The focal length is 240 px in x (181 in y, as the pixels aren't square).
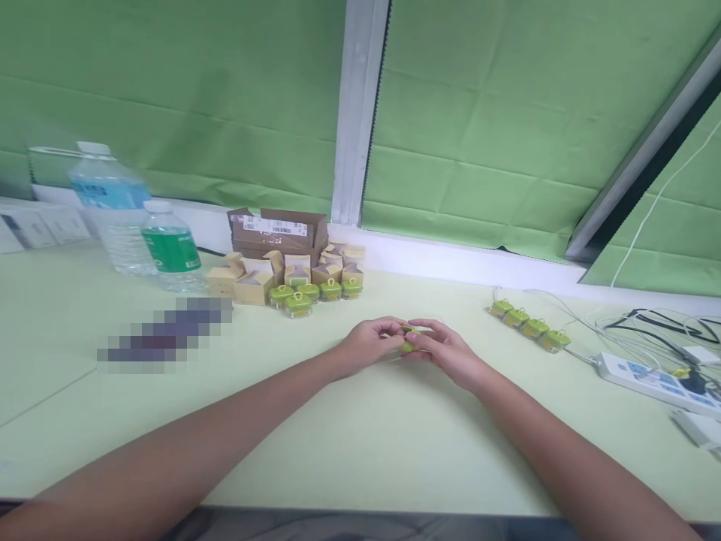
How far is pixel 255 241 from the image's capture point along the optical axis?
59.0 cm

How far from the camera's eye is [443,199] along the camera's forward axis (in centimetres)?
68.3

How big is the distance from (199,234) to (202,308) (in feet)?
1.53

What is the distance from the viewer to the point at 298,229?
562 mm

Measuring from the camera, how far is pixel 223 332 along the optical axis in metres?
0.55

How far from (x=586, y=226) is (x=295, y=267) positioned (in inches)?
34.20

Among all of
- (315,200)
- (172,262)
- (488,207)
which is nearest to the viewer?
(172,262)

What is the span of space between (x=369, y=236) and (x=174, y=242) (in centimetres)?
42.3

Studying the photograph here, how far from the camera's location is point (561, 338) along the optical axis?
0.42 meters

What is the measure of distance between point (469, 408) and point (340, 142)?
2.577 ft

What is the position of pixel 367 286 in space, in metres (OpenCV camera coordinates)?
(0.024, 0.059, 0.694)

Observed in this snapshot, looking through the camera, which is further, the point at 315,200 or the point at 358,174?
the point at 315,200

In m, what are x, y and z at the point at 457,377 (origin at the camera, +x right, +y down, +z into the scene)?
(0.129, 0.192, 0.305)

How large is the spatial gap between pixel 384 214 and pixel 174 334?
58.6cm

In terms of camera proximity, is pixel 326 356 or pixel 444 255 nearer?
pixel 326 356

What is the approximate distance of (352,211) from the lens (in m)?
0.74

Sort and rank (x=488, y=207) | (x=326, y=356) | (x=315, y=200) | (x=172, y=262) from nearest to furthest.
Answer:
(x=326, y=356), (x=172, y=262), (x=488, y=207), (x=315, y=200)

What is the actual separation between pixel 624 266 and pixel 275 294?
3.311 feet

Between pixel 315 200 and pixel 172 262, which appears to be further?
pixel 315 200

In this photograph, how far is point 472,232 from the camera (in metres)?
0.74

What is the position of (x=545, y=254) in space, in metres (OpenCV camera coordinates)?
(0.652, -0.075, 0.727)

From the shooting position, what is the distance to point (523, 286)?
0.69m

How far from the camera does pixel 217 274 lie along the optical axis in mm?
545
